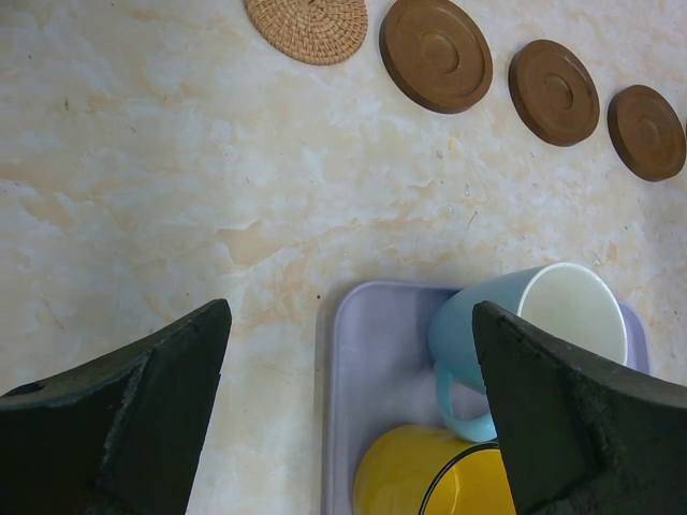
Query: Find the depth of point column 505, row 490. In inches, please. Number only.
Result: 9.4
Query: Estimate how far from the lens point column 320, row 299 is. In inches, please. Number only.
Result: 11.2
Query: When you look at this photo, can you tell me which of the two, point column 590, row 54 or point column 595, row 279, is positioned farther away from the camera that took it?
Result: point column 590, row 54
Query: What's the depth to point column 602, row 221 (inches)? Number only.
Result: 16.1
Query: Is point column 509, row 43 located more distant from the camera compared to point column 225, row 371?
Result: yes
Query: how far is point column 590, row 54 from point column 595, row 279 in real life
In inches, please. Number only.
Result: 13.6
